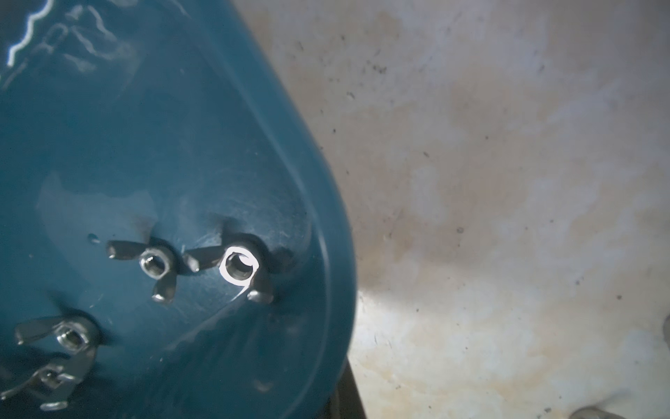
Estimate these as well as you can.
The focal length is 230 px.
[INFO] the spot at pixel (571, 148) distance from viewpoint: 9.1 centimeters.
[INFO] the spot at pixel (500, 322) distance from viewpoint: 11.5 centimeters.
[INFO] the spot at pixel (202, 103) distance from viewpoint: 9.2 centimeters.
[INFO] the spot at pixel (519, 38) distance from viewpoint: 8.3 centimeters.
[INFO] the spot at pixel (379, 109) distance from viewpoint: 9.3 centimeters.
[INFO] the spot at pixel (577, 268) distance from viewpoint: 10.4 centimeters.
